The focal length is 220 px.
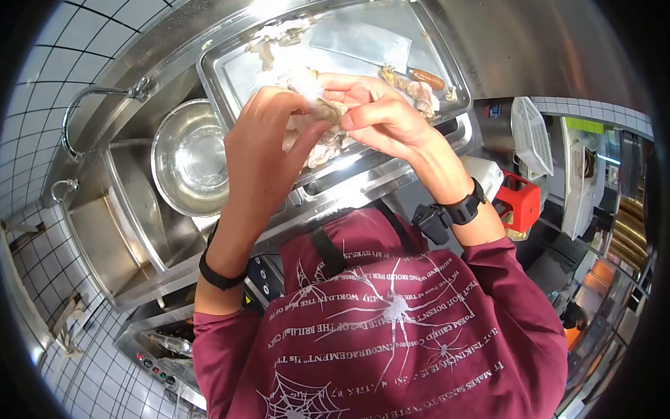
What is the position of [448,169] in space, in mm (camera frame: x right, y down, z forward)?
(137, -47, 236)

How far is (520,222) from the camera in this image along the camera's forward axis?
1.103 meters

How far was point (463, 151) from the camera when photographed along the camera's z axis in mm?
508

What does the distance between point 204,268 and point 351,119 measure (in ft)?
0.822

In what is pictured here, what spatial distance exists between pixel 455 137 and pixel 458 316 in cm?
45.8

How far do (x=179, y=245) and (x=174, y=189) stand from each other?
206mm

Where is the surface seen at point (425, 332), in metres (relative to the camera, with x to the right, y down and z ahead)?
(0.108, 0.146, 0.214)

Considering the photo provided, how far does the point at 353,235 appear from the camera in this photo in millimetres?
397

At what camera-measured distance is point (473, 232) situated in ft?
0.878

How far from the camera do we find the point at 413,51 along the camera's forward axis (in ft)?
1.332

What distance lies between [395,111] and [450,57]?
1.472 ft

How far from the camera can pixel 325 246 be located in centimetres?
39.1

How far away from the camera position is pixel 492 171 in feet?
3.285

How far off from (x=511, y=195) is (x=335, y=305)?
4.780 ft

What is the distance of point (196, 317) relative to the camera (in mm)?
255

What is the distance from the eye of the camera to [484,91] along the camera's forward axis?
0.423m

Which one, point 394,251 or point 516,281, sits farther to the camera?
point 394,251

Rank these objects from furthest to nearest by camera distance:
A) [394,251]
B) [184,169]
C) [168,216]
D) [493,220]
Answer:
[168,216] > [184,169] > [394,251] > [493,220]

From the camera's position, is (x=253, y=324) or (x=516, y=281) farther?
(x=253, y=324)

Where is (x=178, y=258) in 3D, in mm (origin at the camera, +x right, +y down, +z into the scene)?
(-486, 158, 541)

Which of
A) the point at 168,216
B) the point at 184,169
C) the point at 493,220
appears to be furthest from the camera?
the point at 168,216

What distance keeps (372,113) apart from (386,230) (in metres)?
0.272

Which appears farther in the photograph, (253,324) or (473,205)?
(253,324)
